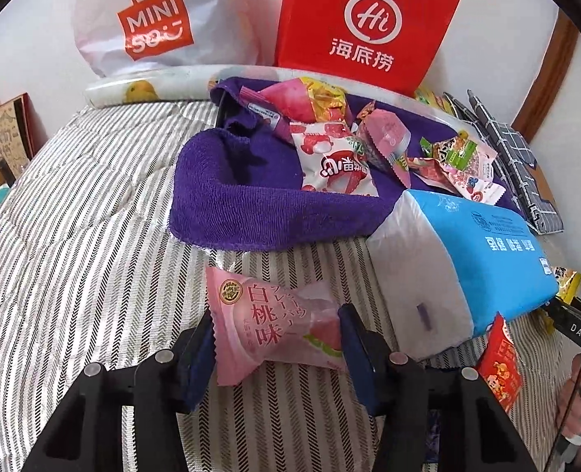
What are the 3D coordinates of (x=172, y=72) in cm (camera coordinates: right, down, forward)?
(-13.9, -19.8, 23.4)

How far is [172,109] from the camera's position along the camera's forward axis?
0.835 feet

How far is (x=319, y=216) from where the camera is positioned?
0.141 metres

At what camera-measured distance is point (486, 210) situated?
0.134 m

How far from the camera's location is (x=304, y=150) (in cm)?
17.5

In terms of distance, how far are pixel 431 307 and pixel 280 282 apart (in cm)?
8.3

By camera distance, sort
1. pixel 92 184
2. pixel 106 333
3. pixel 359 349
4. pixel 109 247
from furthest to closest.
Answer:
pixel 92 184, pixel 109 247, pixel 106 333, pixel 359 349

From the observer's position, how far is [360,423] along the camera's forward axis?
0.096 m

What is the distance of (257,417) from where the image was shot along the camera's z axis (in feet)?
0.303

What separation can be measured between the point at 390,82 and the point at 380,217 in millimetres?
297

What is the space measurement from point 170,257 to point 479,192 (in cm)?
24.9

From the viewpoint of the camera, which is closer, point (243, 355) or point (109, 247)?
point (243, 355)

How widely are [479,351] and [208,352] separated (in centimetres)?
18.1

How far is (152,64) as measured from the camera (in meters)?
0.232

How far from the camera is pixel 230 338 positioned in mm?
91

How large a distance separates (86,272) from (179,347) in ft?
0.314

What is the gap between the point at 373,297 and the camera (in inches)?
5.78

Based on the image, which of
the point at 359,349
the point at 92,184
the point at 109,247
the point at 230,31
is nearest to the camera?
the point at 359,349

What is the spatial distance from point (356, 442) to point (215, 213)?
0.458 ft

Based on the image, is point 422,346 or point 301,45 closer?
point 422,346

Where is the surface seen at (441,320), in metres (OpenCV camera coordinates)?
(0.071, 0.039, 0.098)

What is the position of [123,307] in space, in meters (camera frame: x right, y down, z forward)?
(-0.090, 0.038, 0.111)

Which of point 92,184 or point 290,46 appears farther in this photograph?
point 290,46
